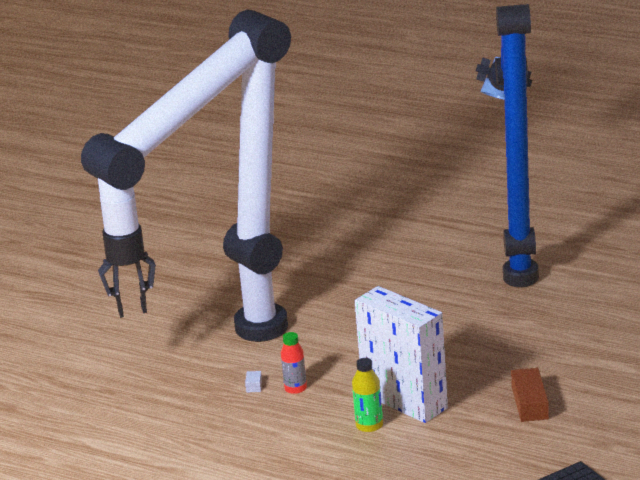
**Given 3 meters, is point 262,276 nearer the camera than that?**
no

**the depth at the bottle near 293,364? Roughly is fine.**
about 3.9 meters

**Compare the depth of point 474,31 and the block near 253,381. Which is farther?**
point 474,31

**Quick check: how far is the bottle near 293,364 from point 103,150? Roughly is fine.**
about 0.6 meters

**What distance separates the box near 404,351 from the camera? Roughly is fine.**
about 3.7 meters

